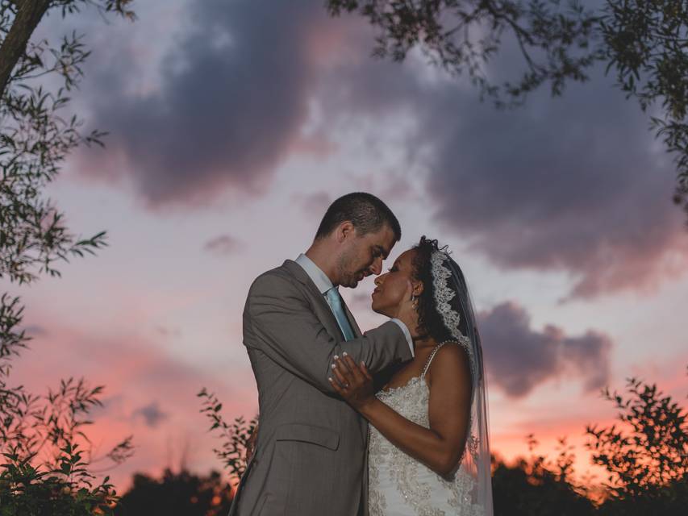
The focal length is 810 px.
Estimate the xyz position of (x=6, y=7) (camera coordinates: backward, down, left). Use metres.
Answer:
(-8.04, -2.50, 3.37)

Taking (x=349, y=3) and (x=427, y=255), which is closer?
(x=427, y=255)

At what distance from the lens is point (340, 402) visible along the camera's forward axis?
415 centimetres

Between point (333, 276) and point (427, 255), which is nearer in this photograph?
point (333, 276)

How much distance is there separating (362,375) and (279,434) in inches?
20.9

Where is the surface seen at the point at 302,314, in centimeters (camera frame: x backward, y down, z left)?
(-419, 29, 21)

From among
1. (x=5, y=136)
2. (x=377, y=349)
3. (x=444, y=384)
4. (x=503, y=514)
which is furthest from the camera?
(x=503, y=514)

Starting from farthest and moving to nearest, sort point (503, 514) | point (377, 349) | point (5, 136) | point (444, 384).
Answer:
point (503, 514)
point (5, 136)
point (444, 384)
point (377, 349)

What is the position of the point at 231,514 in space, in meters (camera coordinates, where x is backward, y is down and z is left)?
(-4.16, 1.32, 0.58)

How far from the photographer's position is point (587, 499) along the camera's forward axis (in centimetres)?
949

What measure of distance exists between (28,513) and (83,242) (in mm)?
3271

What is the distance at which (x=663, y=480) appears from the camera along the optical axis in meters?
8.27

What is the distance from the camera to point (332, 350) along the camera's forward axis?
13.0ft

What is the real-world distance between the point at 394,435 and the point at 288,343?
2.62ft

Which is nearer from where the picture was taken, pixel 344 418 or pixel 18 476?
pixel 344 418

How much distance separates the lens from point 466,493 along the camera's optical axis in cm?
492

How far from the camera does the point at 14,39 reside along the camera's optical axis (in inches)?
295

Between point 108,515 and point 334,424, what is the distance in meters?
2.13

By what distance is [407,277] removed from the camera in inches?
213

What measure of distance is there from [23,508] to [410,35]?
9.80 metres

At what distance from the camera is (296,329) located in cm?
414

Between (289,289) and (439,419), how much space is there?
1.20m

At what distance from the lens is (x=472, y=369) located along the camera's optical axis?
17.0 feet
